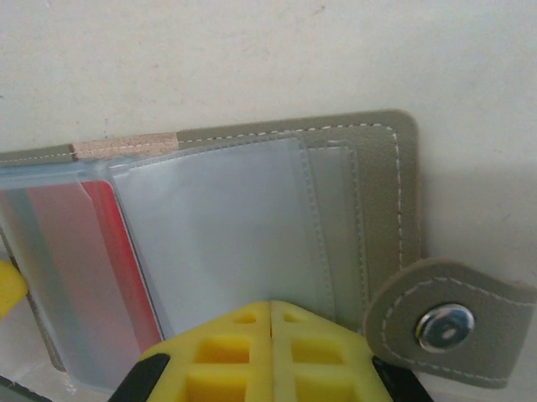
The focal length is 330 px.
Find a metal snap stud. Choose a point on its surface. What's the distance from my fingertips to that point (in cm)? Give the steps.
Where the fingertips would meet: at (271, 318), depth ≈ 9.4 cm
Metal snap stud: at (445, 327), depth ≈ 6.0 cm
Ahead = object depth − fingertip depth = 6.0 − 9.4 = -3.4 cm
Right of the fingertips ≈ 3.1 cm
Down from the fingertips ≈ -1.1 cm
Distance = √(ahead² + right² + down²) = √((-3.4)² + 3.1² + (-1.1)²) = 4.7 cm
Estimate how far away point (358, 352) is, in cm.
6.5
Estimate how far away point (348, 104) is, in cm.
7.1
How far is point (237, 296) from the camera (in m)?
0.10
